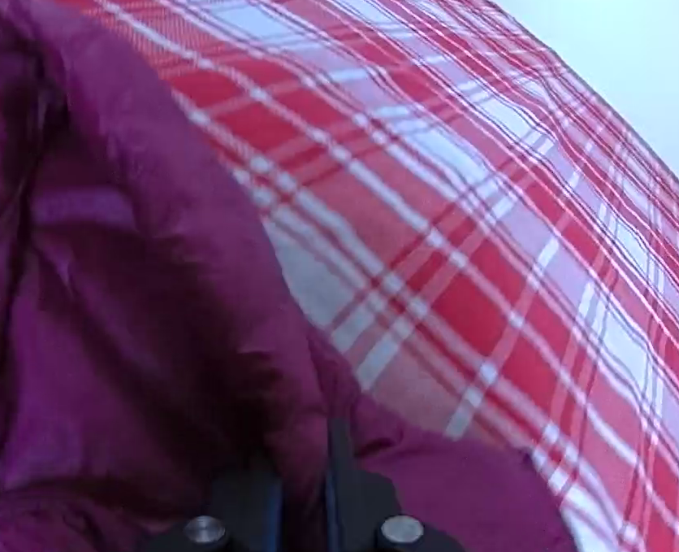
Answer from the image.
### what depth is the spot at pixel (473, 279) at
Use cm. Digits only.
22.8

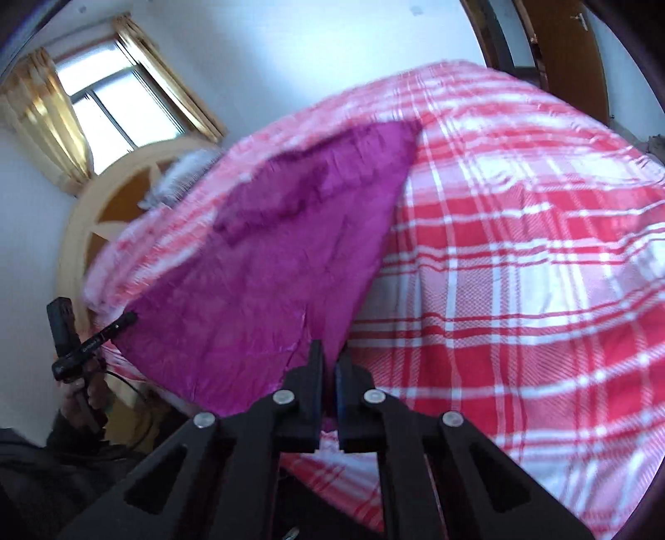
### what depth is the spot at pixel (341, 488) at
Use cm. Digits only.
17.2

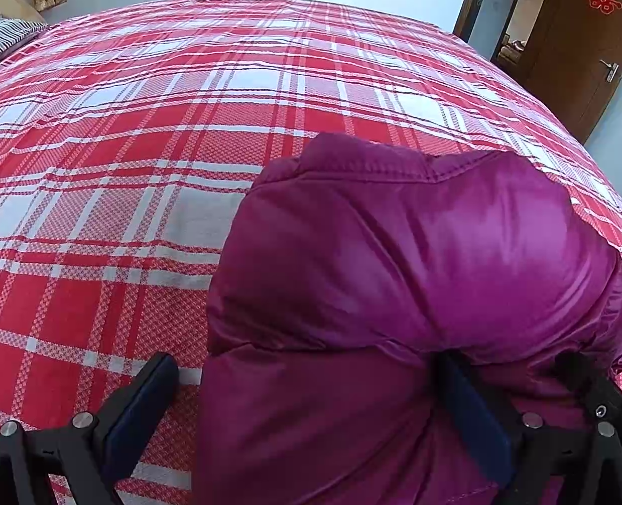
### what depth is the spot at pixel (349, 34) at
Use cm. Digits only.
45.9

